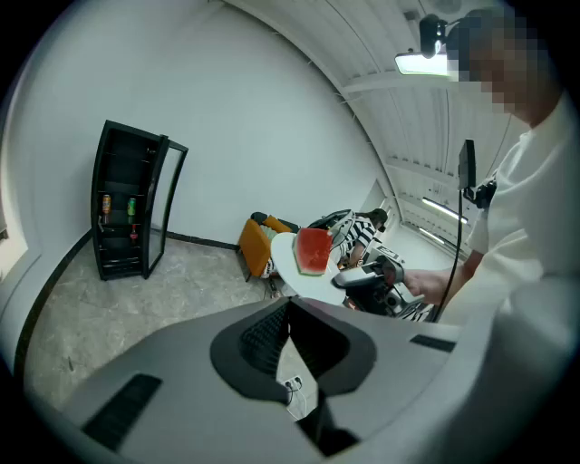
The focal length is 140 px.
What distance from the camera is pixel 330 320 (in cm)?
6.9

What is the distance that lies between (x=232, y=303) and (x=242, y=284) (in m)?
0.292

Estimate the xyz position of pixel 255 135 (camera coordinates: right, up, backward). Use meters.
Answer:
(-0.380, 1.043, -1.273)

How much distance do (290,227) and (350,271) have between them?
6.098 feet

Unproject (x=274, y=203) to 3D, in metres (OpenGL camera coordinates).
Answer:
(-0.220, 0.388, -1.824)

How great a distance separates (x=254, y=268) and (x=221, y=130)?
1480 millimetres

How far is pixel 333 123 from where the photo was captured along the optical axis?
1.617m

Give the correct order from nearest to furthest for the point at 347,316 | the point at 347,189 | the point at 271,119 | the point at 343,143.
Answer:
the point at 347,316
the point at 271,119
the point at 343,143
the point at 347,189

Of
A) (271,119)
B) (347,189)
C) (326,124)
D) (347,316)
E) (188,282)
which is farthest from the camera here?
(347,189)

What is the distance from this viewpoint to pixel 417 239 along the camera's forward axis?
158.83 inches

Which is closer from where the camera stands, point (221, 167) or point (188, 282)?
point (188, 282)

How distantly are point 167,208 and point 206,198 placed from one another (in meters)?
0.473

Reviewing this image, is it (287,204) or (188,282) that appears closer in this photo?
(188,282)

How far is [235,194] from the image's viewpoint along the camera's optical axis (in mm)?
1501

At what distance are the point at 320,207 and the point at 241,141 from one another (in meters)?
1.569

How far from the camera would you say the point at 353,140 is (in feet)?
6.386

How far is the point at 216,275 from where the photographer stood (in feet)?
4.236

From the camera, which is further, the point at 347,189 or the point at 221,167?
the point at 347,189

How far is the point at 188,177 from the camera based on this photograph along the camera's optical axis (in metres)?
1.146

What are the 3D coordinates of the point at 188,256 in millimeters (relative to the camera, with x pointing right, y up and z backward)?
(-1106, -263, -1284)

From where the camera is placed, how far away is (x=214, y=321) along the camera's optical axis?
0.210 ft

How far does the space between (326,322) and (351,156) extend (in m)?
2.646

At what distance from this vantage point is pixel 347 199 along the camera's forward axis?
8.539 ft
